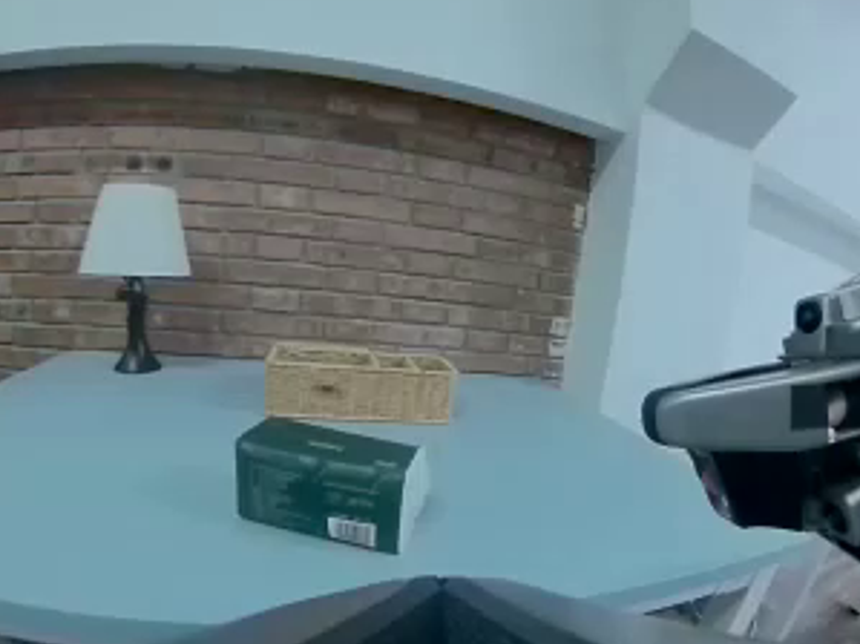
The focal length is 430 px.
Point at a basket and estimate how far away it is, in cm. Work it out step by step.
Pixel: (360, 383)
Edge pixels: (264, 378), (456, 391)
Apparent size = √((456 - 264)² + (391 - 378)²) = 192 px
Actual size ≈ 30.3 cm
Distance from the camera = focal length × actual size / apparent size = 430 × 30.3 / 192 = 67.9 cm
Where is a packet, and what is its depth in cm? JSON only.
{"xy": [335, 481], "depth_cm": 35.2}
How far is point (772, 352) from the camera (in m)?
1.364
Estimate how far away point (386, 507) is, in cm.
35.1
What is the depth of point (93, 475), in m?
0.396
